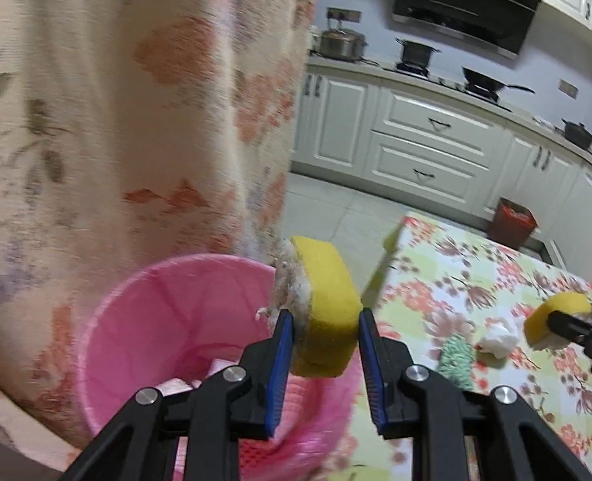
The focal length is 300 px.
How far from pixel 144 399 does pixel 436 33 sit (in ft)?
7.472

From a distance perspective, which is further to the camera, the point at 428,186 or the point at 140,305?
the point at 428,186

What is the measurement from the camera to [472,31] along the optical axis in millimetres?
1317

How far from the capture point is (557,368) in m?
0.272

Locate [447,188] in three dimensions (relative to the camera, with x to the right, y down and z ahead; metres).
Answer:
(0.904, -0.316, 1.592)

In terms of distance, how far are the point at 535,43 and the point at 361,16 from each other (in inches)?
50.56

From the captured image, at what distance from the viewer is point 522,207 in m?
1.405

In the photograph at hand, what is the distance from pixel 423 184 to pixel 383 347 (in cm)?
176.4

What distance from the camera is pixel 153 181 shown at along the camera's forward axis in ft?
0.921

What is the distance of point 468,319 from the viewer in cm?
35.3

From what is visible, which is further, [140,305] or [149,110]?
[140,305]

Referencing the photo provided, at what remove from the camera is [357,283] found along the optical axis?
1.241 m

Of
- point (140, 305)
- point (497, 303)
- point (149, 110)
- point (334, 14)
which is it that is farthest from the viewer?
point (334, 14)

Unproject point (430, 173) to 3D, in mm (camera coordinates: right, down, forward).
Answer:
(789, -403, 1594)

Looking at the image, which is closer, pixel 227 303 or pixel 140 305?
pixel 140 305

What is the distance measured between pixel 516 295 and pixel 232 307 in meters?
0.449

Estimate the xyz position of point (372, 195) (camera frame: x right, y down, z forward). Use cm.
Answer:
(49.3, -29.5, 185.1)

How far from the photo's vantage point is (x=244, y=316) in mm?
356

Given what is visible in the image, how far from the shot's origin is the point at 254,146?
1.488 ft

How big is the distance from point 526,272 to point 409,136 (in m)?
1.288

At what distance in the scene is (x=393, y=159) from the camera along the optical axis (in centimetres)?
164.4

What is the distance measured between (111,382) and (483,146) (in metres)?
1.806

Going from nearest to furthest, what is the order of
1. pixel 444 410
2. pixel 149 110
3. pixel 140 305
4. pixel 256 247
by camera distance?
pixel 444 410
pixel 149 110
pixel 140 305
pixel 256 247
